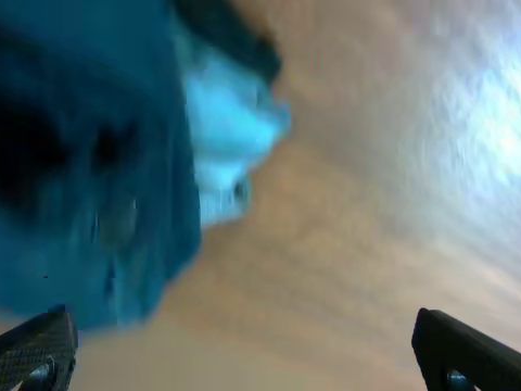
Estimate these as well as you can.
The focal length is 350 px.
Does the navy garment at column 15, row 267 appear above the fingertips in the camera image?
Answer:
yes
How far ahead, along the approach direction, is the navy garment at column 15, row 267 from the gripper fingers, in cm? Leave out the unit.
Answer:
7.3
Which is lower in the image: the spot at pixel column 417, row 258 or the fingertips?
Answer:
the fingertips
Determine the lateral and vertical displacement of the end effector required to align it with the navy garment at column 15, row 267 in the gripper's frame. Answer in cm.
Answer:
left 12.1, then down 3.6
